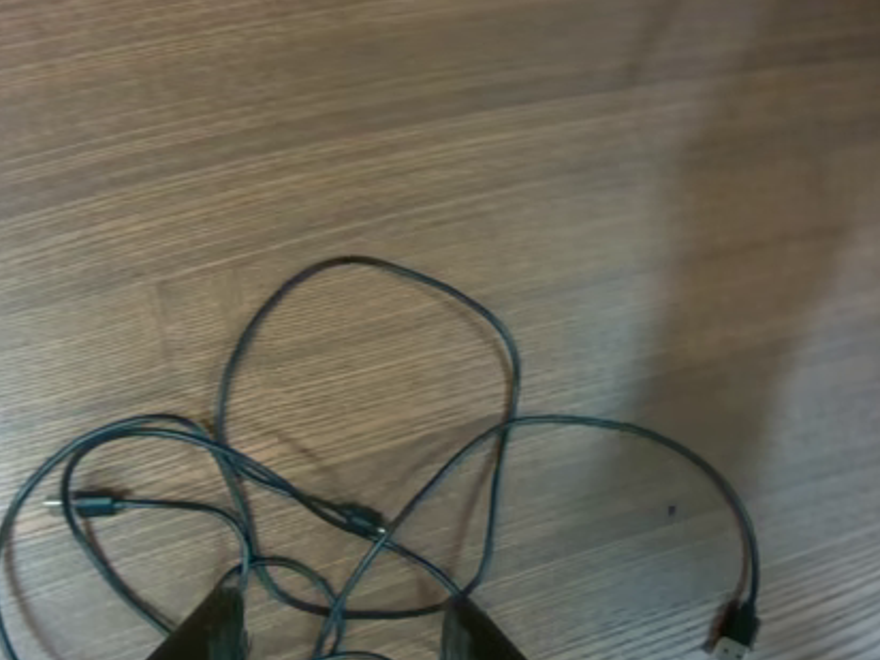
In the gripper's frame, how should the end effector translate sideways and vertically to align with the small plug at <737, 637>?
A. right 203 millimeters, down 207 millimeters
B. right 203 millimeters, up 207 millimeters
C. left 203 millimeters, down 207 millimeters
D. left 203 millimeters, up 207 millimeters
A. right 203 millimeters, down 207 millimeters
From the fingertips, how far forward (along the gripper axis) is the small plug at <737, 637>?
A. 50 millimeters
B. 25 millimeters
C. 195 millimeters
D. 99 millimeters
C. 195 millimeters
